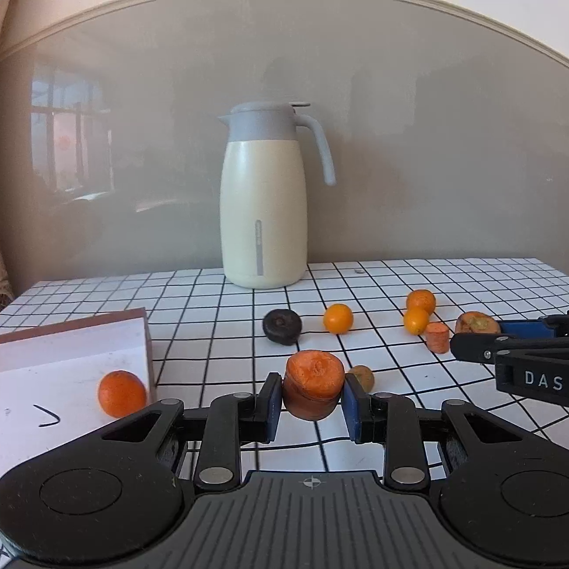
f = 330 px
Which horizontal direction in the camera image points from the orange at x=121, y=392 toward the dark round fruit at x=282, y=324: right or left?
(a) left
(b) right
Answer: b
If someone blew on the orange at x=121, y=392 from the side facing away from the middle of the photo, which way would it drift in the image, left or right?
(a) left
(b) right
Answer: b
